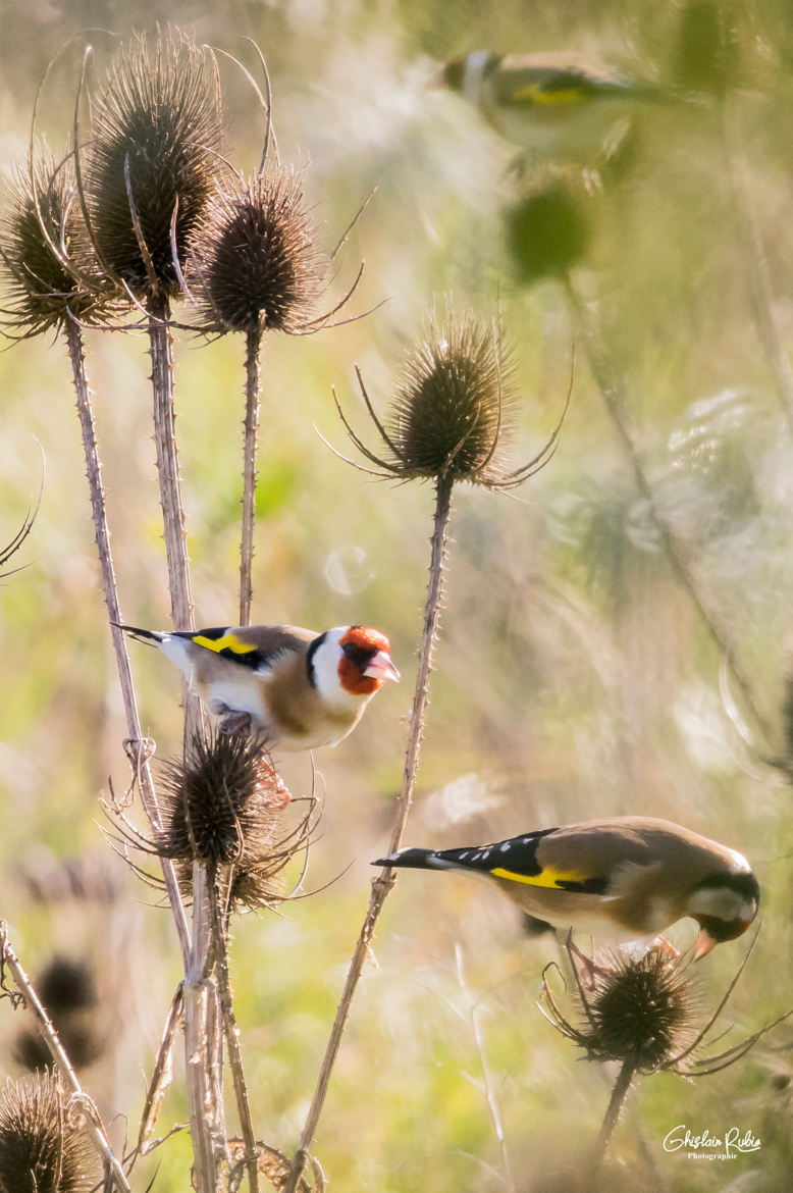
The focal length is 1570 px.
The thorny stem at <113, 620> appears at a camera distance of 462 mm.
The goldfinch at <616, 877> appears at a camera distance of 469 mm.
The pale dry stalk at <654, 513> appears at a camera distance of 605 mm.
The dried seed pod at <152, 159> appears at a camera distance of 475 mm.
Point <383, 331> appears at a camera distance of 672 mm.
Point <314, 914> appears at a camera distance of 697 mm.
